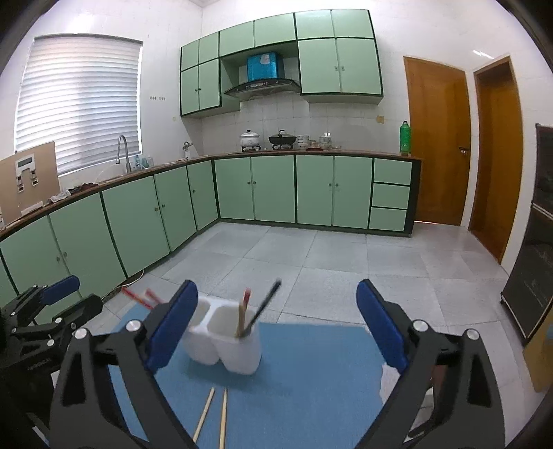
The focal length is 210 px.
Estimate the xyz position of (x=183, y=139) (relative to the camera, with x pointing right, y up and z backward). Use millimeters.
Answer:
(-1220, 1131, -2411)

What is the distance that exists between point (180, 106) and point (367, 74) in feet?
7.243

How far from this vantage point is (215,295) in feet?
4.185

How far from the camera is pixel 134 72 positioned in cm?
142.7

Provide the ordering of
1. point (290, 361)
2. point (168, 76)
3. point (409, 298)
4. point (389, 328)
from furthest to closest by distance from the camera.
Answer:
point (168, 76) > point (409, 298) > point (290, 361) > point (389, 328)

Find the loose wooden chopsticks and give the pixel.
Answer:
[223, 418]

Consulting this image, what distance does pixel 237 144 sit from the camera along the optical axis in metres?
2.638

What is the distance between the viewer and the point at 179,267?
159.2 centimetres

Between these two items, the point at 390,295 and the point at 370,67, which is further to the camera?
the point at 370,67

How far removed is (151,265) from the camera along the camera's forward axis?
1599 mm

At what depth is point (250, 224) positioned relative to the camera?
2379 mm

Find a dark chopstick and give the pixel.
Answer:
[263,306]

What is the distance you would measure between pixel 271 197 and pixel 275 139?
0.636 metres

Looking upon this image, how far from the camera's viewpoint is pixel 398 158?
1.600 meters

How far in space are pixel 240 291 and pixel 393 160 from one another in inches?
65.19

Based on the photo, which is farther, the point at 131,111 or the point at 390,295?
the point at 131,111

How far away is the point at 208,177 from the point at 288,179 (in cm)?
89.4

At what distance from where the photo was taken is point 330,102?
2.060 metres

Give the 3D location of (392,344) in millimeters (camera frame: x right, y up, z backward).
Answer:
(51, -53, -73)

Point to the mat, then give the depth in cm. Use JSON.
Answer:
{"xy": [311, 372], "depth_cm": 31.2}
